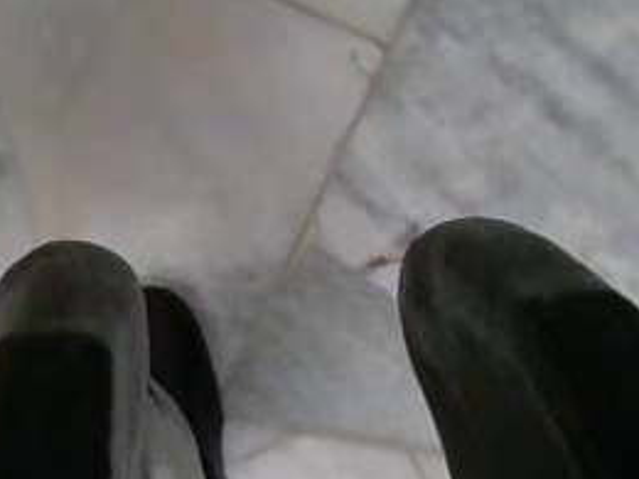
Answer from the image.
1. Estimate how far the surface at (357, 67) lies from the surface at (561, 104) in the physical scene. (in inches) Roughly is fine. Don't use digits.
Five inches.
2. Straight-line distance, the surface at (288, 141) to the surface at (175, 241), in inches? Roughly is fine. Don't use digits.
Four inches.
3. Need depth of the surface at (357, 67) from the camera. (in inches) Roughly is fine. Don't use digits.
Twenty-five inches.
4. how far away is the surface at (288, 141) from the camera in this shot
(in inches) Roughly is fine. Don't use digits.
Twenty-five inches.
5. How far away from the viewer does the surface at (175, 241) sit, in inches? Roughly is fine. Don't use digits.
Twenty-five inches.
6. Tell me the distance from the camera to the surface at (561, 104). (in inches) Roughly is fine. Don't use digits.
Twenty-six inches.
